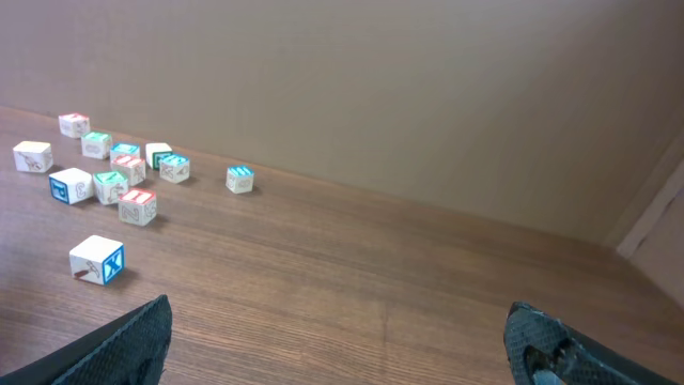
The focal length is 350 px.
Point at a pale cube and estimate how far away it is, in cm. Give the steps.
Pixel: (96, 257)
Edges: (91, 281), (102, 238)
Size in pixels = sqrt((102 - 91)^2 + (281 - 238)^2) = 44 px
Actual size: about 3.9 cm
Distance = focal length * actual size / size in pixels = 350 * 3.9 / 44 = 31.0 cm
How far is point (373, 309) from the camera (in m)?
0.365
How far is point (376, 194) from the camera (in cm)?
63.7
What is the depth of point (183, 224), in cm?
42.1
